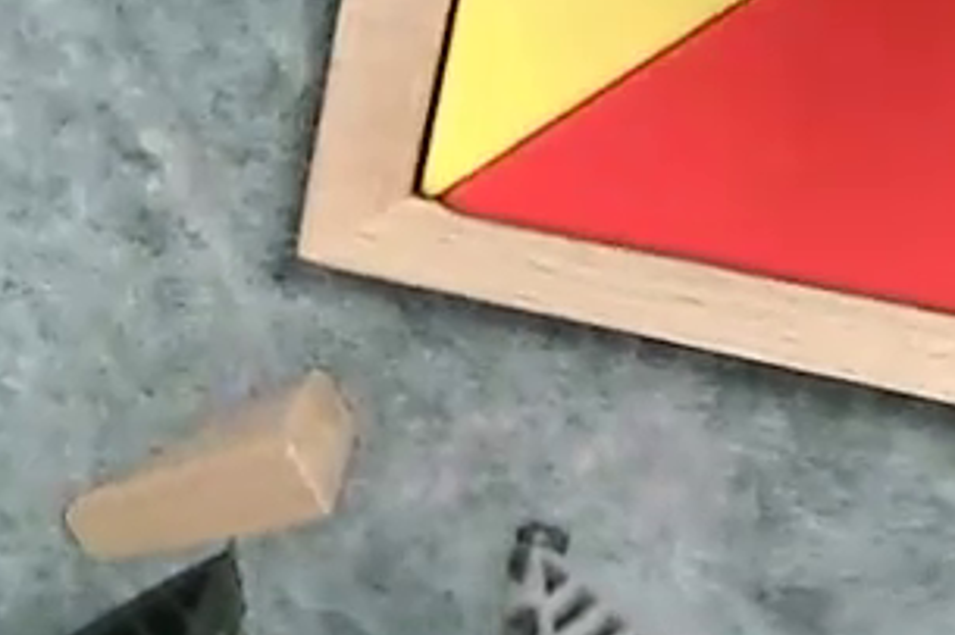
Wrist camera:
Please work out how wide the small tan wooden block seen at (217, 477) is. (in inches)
0.5 inches
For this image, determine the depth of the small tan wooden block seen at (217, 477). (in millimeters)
153 millimeters
